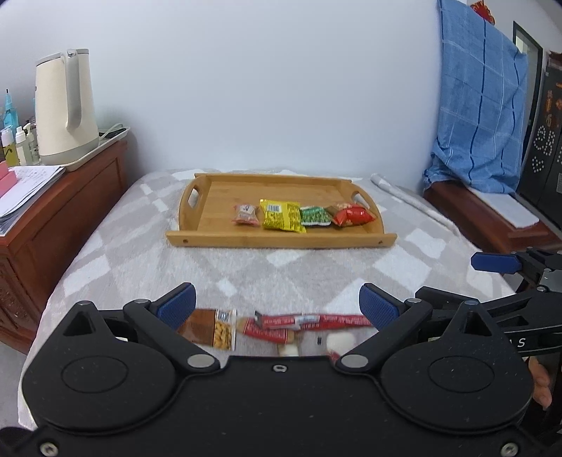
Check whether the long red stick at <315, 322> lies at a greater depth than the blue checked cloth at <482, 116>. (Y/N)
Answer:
N
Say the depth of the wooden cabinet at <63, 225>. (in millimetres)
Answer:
374 mm
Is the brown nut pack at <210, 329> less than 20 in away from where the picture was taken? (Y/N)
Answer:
Y
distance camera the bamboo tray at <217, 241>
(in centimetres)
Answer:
39.5 cm
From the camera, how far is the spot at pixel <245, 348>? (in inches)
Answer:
10.5 in
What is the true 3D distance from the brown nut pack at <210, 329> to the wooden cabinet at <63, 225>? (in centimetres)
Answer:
36.6 cm
